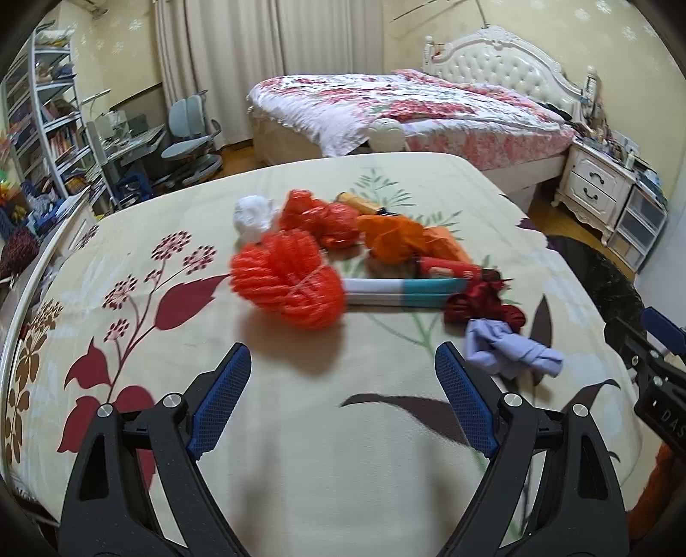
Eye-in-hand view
Checking the point at (x=357, y=372) against the point at (x=486, y=91), the one with less depth is the point at (x=357, y=372).
The depth at the point at (x=425, y=153) is 403 millimetres.
In camera coordinates, the point at (x=126, y=246) has a depth of 278 millimetres.
The point at (x=129, y=222) sits 328 millimetres from the camera.
Measured in 3D, the distance from the point at (x=425, y=153) to the point at (x=352, y=229) is 282 millimetres.
